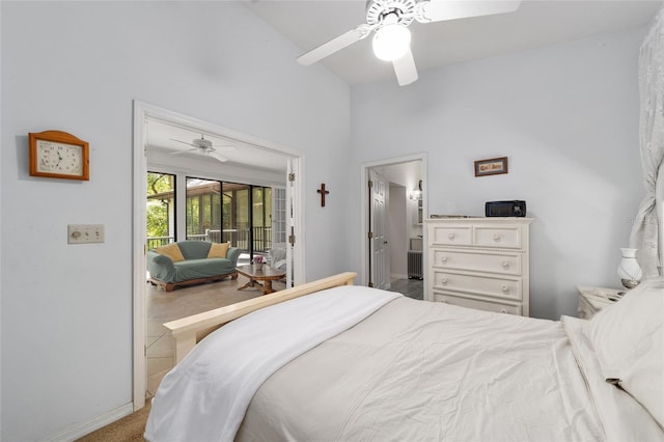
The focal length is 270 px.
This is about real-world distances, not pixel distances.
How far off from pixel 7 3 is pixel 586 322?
3.13 m

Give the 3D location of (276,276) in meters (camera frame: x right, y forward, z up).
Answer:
(-0.89, 4.35, -0.89)

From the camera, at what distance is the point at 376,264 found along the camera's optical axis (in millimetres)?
3949

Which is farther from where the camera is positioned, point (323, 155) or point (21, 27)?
point (323, 155)

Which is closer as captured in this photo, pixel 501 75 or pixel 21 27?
pixel 21 27

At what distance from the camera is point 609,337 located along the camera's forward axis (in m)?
0.94

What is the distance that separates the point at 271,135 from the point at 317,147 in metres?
0.72

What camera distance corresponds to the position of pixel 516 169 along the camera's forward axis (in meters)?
2.75

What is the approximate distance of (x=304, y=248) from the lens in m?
3.02

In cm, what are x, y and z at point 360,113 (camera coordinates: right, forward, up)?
(39, 371, 146)

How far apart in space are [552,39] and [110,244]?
401 centimetres

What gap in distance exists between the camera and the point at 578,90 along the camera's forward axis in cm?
252

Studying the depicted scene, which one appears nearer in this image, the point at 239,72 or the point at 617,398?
the point at 617,398

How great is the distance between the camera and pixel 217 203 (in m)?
7.16

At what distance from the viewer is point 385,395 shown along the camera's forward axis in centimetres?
79

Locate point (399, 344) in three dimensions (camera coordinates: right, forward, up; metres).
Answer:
(0.28, 1.11, -0.51)

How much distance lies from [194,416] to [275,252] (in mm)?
4693

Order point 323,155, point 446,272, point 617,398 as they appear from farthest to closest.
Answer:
point 323,155 > point 446,272 > point 617,398

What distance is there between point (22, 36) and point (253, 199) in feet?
20.8

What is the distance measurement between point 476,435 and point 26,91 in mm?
2313

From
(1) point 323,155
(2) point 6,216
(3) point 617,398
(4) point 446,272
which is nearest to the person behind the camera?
(3) point 617,398

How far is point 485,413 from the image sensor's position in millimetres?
729

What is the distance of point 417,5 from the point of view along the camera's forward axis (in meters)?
1.42
